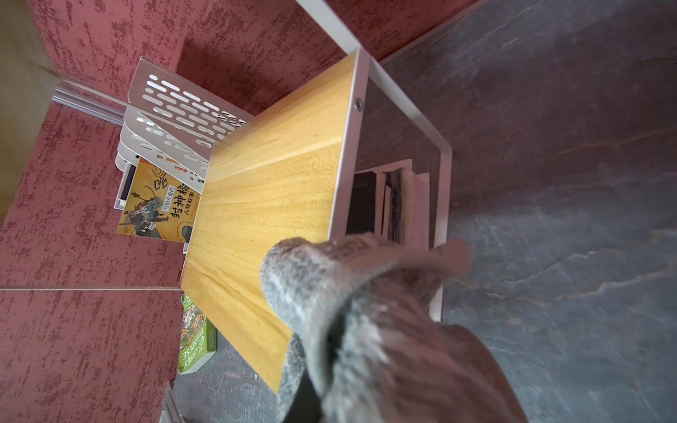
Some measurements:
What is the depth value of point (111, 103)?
682 mm
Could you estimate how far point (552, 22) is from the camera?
218 mm
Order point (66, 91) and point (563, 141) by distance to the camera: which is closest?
point (563, 141)
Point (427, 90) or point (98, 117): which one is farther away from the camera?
point (98, 117)
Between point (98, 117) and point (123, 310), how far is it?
530 mm
